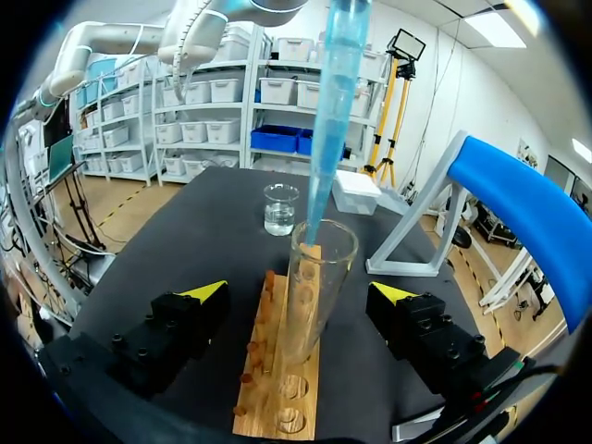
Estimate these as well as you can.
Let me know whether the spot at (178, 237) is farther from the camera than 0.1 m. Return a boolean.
true
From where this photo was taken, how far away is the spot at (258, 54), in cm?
122.1 cm
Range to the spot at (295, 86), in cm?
143.3 cm
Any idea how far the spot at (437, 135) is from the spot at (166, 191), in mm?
3430 mm
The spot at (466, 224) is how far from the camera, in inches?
62.5 in
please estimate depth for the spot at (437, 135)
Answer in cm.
190.9 cm
